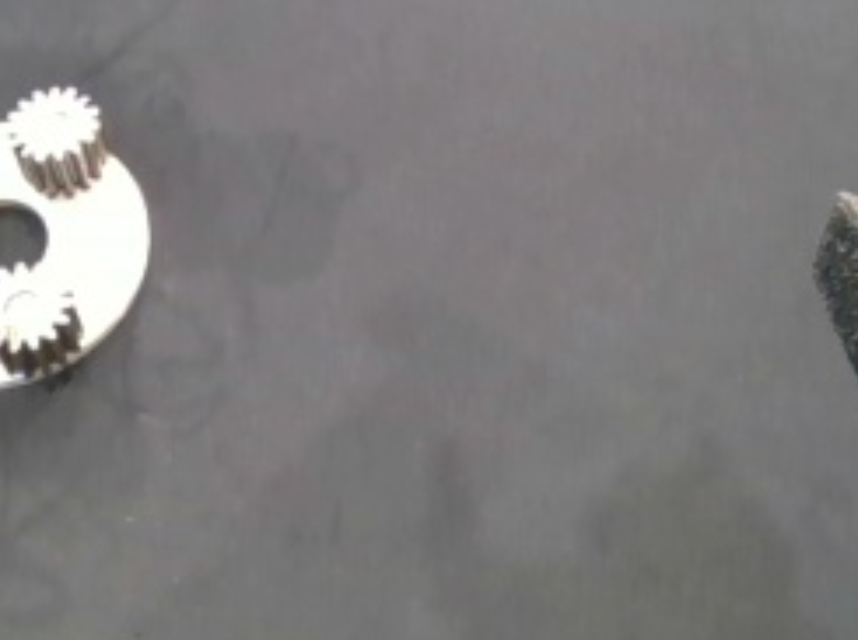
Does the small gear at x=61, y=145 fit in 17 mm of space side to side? Nope.
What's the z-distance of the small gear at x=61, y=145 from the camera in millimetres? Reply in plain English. The estimated depth of the small gear at x=61, y=145 from the camera is 505 mm.
